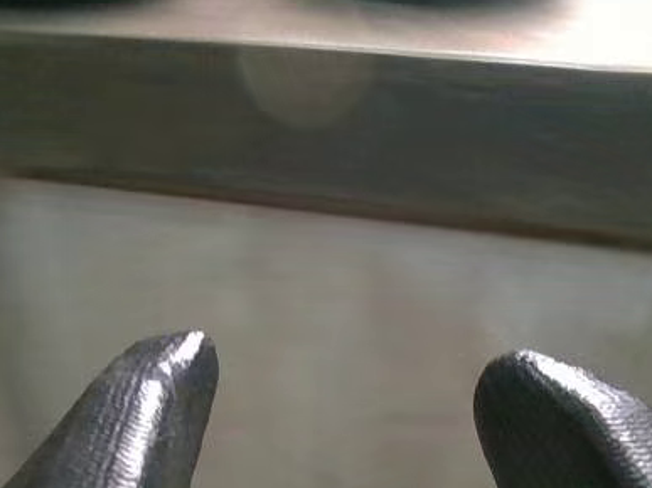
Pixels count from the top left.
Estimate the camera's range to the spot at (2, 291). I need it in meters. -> ~0.466 m
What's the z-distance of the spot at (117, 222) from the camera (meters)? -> ~0.425 m
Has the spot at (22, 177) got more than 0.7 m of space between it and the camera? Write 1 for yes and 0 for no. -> 0
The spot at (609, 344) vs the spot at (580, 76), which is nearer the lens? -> The spot at (580, 76)
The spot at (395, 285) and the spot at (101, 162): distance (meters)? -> ~0.181 m
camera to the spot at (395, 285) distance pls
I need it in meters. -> ~0.409 m
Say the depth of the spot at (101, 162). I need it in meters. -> ~0.380 m
